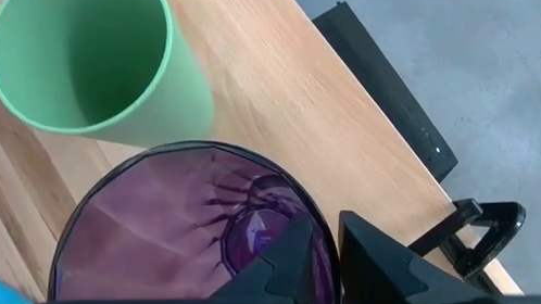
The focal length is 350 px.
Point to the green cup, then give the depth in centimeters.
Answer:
[87,50], 21.8 centimeters

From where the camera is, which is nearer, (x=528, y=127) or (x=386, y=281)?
(x=386, y=281)

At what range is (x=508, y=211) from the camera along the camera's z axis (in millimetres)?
350

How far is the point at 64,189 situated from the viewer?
0.44m

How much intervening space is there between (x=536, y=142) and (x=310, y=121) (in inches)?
48.51

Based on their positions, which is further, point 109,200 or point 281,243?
point 109,200

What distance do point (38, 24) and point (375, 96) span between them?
0.67 m

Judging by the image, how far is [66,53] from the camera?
0.678 feet

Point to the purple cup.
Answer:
[190,230]

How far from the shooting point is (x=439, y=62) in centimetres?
122.5

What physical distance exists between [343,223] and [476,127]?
1281mm

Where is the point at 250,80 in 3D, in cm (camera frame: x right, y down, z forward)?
(-1.5, -5.6, 28.3)

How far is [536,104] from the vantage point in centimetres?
115.8

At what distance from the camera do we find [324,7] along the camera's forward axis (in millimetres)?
1313

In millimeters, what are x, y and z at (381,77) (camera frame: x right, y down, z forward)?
(245, -163, 763)

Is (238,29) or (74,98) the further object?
(238,29)

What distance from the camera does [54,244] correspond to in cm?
43.1

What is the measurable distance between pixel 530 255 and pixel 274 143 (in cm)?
121.8

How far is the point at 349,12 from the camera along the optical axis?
0.80 meters
